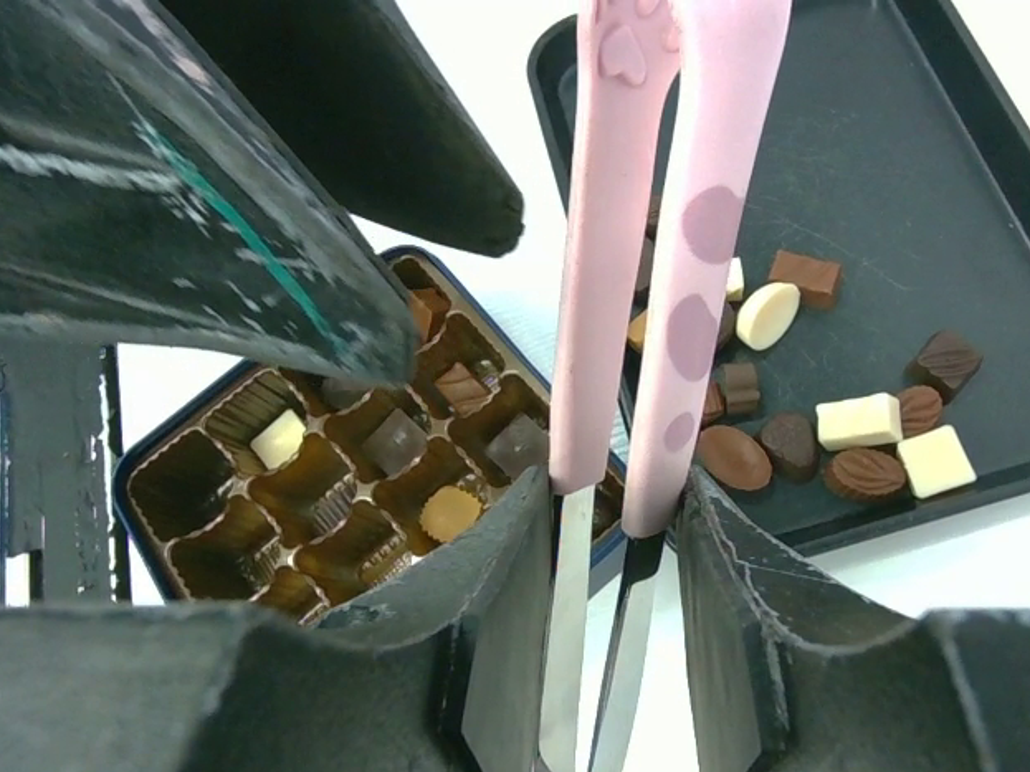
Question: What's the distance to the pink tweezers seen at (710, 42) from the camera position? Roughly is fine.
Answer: 9 cm.

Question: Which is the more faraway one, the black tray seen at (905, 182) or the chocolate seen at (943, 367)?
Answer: The black tray.

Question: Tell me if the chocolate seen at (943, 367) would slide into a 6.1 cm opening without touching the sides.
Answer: Yes.

